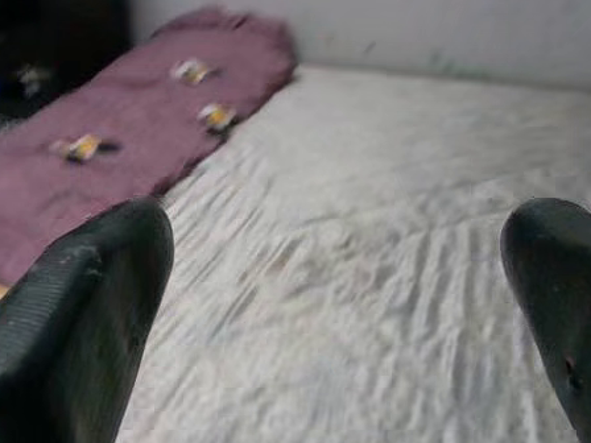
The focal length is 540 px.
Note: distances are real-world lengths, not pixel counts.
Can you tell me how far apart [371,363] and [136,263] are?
1.780 feet

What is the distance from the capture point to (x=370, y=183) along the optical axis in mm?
937

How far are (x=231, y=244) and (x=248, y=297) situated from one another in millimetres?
124

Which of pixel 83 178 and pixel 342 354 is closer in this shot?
pixel 342 354

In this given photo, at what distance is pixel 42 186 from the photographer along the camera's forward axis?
0.922m

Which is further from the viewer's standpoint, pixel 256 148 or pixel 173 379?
pixel 256 148

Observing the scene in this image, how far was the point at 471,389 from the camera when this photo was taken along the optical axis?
56.4 cm

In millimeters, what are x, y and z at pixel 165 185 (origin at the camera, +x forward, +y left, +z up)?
(927, 223, 62)

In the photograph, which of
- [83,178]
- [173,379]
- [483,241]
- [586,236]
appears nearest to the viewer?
[586,236]

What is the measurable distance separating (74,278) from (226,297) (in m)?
0.632

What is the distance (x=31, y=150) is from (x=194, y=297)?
58.2cm

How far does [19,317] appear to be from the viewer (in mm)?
63

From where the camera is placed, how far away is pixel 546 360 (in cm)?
9.0

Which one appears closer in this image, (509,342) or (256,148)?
(509,342)

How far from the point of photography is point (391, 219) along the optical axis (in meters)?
0.841

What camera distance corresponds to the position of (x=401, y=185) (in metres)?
0.931

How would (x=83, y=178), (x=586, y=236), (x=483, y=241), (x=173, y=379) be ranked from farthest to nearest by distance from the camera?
(x=83, y=178) → (x=483, y=241) → (x=173, y=379) → (x=586, y=236)

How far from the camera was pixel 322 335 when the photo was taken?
0.634 metres

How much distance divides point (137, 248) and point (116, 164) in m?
0.951

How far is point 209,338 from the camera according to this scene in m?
0.633

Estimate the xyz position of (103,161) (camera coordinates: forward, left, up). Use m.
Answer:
(0.995, 0.354, 0.111)

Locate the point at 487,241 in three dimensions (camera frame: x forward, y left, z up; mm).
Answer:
(789, -282, -30)

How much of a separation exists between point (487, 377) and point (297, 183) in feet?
1.562
